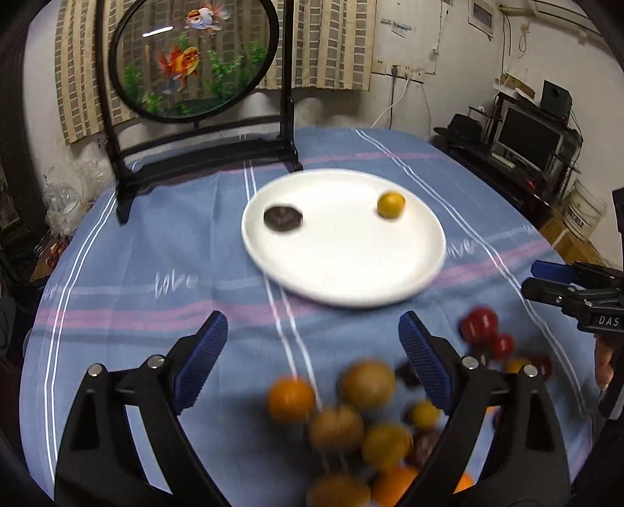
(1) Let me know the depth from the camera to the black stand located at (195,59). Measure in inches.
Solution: Around 10.6 in.
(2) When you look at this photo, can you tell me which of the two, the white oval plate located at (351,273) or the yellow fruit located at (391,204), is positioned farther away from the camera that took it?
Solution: The yellow fruit.
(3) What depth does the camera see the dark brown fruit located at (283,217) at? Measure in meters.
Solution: Around 0.292 m.
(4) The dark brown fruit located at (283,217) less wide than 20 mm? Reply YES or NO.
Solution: NO.
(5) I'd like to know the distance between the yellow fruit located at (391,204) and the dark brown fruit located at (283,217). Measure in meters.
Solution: Around 0.149 m.
